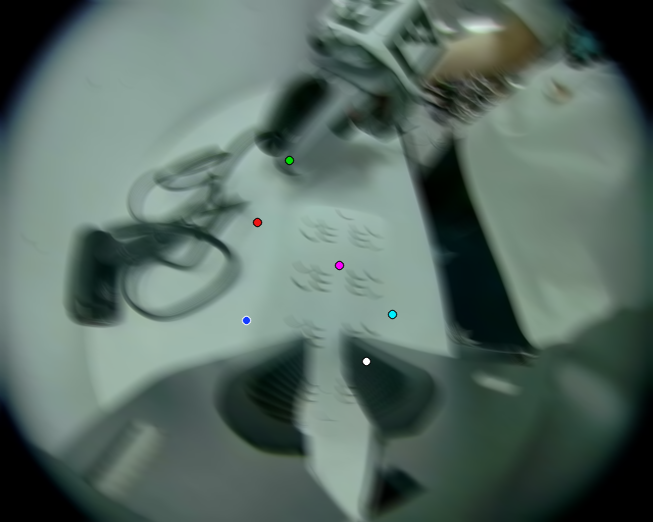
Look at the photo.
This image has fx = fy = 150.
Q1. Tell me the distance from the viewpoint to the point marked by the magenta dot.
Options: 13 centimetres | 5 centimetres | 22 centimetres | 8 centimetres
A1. 13 centimetres

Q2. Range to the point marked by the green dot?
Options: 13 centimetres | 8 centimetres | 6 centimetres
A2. 13 centimetres

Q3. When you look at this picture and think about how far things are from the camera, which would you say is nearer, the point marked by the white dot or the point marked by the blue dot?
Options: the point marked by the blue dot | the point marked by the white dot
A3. the point marked by the white dot

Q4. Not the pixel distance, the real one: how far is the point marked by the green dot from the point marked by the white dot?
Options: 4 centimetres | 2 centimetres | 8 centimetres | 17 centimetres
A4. 17 centimetres

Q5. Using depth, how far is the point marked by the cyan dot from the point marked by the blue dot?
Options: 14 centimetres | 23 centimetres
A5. 14 centimetres

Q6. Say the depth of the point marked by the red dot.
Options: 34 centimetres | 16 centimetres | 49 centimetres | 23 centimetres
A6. 16 centimetres

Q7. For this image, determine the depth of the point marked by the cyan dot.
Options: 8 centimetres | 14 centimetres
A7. 14 centimetres

